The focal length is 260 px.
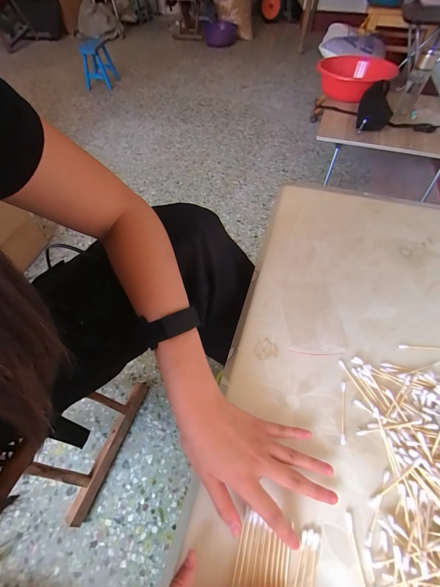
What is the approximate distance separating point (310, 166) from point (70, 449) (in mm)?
1521

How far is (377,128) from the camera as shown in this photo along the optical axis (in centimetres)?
104.3

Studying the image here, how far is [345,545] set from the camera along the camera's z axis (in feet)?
0.784

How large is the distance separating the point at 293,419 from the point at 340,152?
158.1 centimetres

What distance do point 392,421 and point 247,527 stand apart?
0.191m

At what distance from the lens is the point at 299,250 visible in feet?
1.457

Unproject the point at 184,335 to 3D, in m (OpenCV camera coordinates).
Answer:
(-0.036, 0.042, 0.253)

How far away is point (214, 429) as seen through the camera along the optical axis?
24.1 centimetres

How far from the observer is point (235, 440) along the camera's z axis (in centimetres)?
24.2

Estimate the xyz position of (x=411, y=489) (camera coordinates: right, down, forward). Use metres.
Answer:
(0.191, 0.196, 0.255)

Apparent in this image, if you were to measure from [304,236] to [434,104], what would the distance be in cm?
126.9

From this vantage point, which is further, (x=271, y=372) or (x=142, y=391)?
(x=142, y=391)

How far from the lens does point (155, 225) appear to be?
27.6cm

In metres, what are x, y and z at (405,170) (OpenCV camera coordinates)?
(0.924, -0.610, 1.269)

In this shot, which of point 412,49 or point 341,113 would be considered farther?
point 412,49

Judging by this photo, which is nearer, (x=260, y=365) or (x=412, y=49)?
(x=260, y=365)

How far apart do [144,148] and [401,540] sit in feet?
5.906

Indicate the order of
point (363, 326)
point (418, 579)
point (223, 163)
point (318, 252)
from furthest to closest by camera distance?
point (223, 163) → point (318, 252) → point (363, 326) → point (418, 579)

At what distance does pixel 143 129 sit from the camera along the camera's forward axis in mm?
1626

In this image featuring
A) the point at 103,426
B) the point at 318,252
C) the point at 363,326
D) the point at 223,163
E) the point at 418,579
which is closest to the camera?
the point at 418,579

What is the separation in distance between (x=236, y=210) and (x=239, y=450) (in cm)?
109.4

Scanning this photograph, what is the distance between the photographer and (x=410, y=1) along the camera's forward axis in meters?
1.210

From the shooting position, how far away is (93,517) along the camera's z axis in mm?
559
